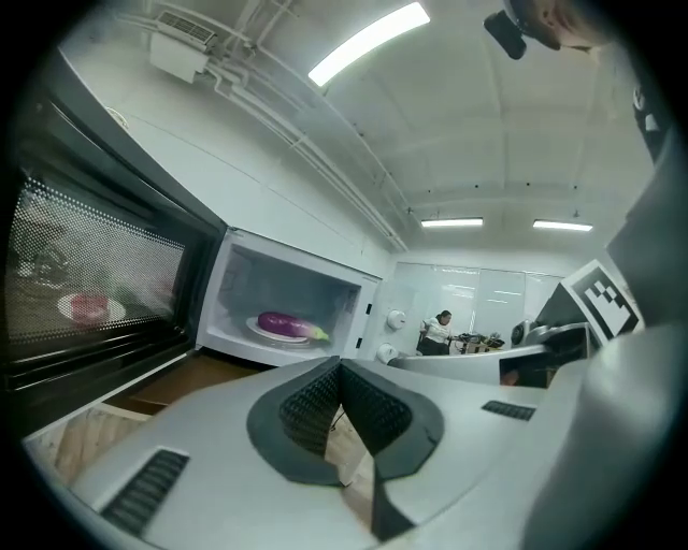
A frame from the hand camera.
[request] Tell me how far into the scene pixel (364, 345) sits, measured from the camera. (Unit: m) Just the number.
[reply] 0.33
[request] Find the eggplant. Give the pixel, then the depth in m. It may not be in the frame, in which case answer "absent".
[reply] (285, 323), 0.34m
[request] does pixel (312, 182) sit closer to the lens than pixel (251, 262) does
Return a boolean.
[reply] false
